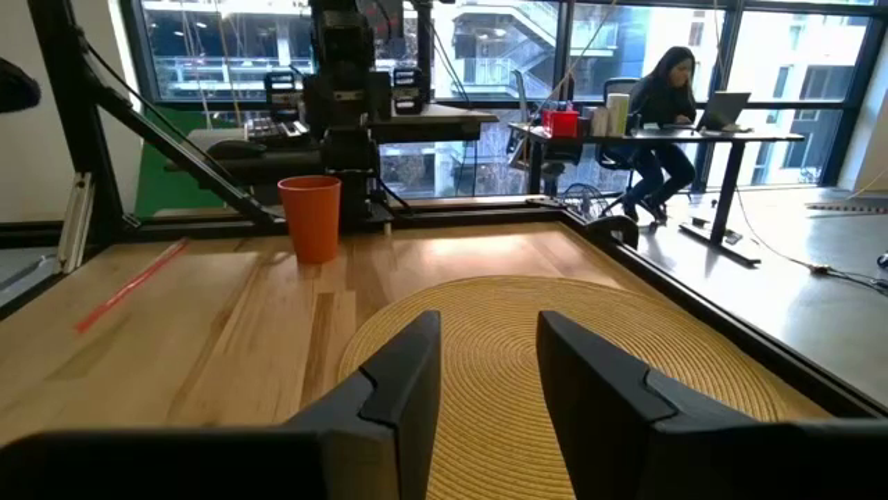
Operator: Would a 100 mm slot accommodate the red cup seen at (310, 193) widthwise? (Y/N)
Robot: Y
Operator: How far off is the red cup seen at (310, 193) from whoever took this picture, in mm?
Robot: 568 mm
